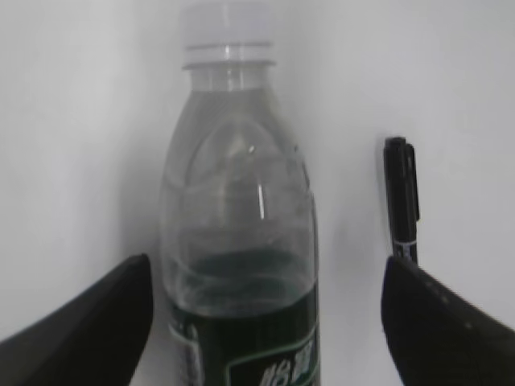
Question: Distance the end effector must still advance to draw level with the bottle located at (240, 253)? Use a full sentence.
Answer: Counting only the direction the gripper points, the bottle located at (240, 253) is ahead of the jaw tips by 0.010m.

